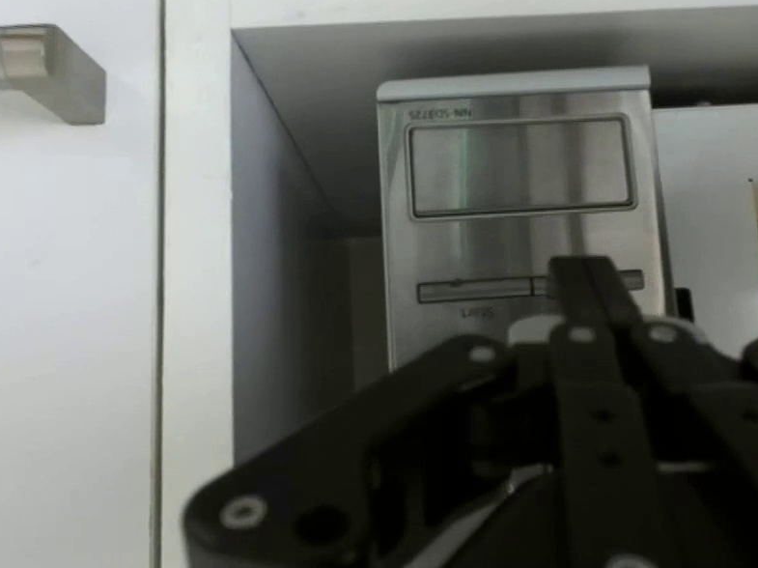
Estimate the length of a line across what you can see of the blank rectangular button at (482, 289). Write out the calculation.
True size ~ 3.3 cm
Edge pixels: (418, 293), (531, 287)
Size in the image = sqrt((531 - 418)**2 + (293 - 287)**2) = 113 px
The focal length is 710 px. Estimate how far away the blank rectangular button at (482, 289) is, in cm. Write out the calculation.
Distance from the camera = focal length * true size / size in the image = 710 * 3.3 / 113 = 20.7 cm
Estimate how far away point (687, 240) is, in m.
0.25
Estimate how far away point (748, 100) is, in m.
0.30
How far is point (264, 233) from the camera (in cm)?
24.6
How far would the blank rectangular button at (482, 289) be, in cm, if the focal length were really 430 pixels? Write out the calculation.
Distance from the camera = focal length * true size / size in the image = 430 * 3.3 / 113 = 12.6 cm
